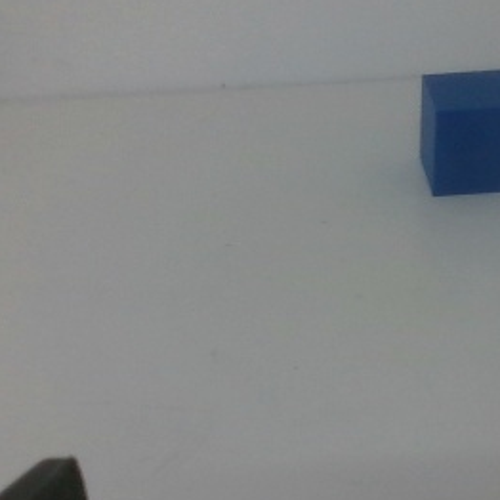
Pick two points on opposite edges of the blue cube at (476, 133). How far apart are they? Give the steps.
True span ≈ 6.5 cm
Edge pixels: (476, 71), (476, 191)
Apparent span = 191 - 71 = 120 px
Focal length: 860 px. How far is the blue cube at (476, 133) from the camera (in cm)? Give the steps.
Distance from the camera = focal length × true span / apparent span = 860 × 6.5 / 120 = 46.6 cm
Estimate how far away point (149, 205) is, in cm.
48.2
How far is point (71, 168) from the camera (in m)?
0.524
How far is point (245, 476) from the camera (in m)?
0.314
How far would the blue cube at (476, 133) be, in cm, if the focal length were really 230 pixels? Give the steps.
Distance from the camera = focal length × true span / apparent span = 230 × 6.5 / 120 = 12.5 cm
